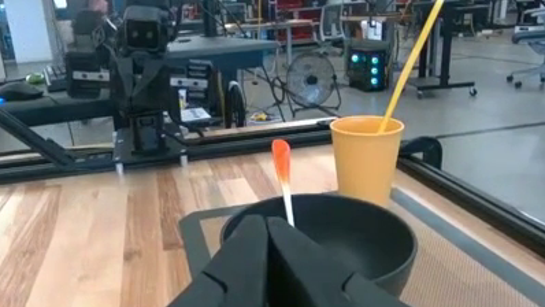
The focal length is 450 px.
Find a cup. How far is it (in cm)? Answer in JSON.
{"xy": [366, 150], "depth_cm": 48.6}
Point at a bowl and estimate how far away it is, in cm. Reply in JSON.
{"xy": [366, 237], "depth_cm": 37.3}
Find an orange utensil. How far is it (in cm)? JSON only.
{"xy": [281, 150], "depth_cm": 44.3}
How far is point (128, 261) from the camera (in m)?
0.470
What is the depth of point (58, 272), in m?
0.460
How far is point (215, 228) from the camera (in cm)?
52.6
